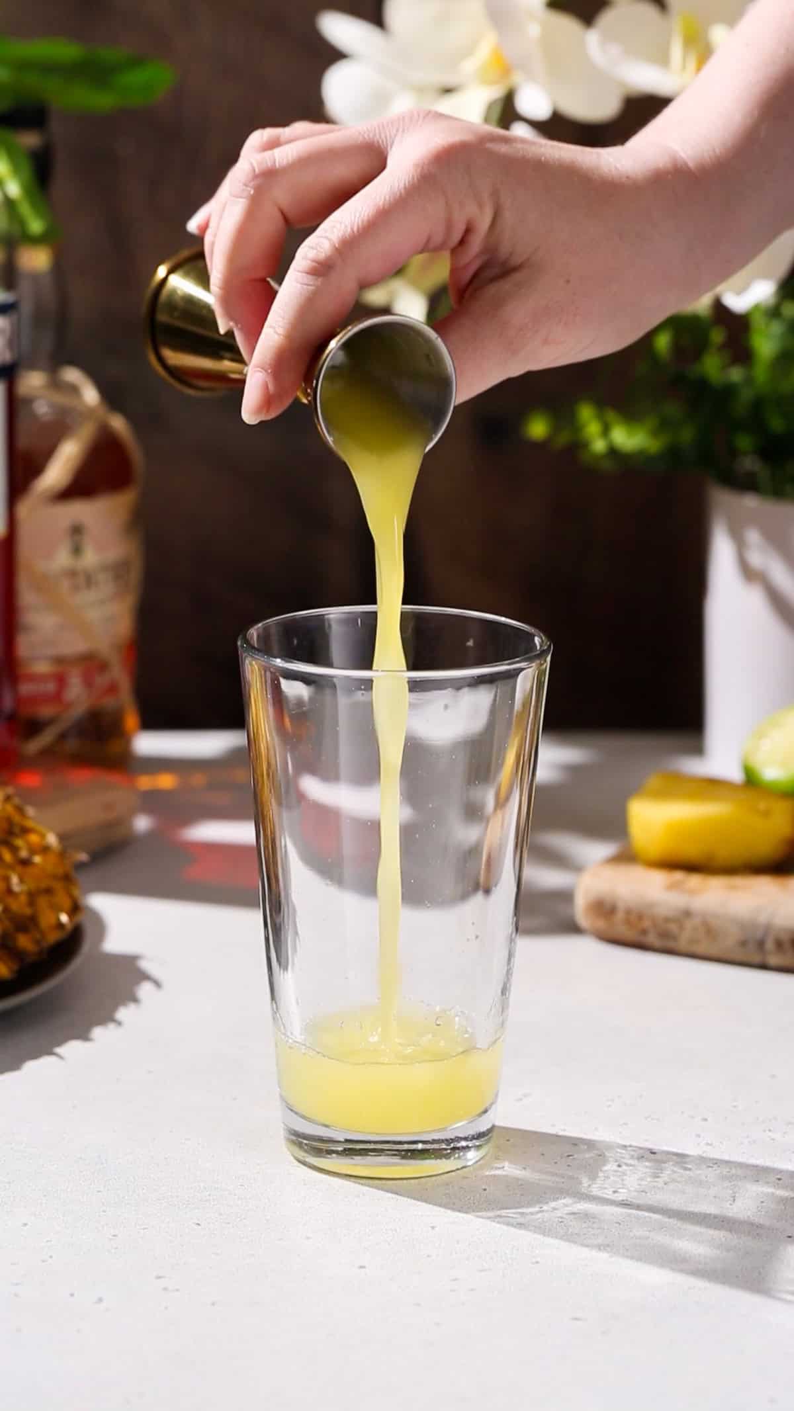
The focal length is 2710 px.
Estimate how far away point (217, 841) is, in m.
1.022
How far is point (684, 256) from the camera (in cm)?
83.3
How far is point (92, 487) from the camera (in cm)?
103.4
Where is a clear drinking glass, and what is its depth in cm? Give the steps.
Position in the image: (456, 886)
Edges: (388, 1174), (405, 611)
Size in the image = √((405 - 388)² + (1174 - 611)²) = 563 px
Actual size ≈ 15.0 cm
Distance = focal length × actual size / size in the image = 2710 × 15.0 / 563 = 72.2 cm
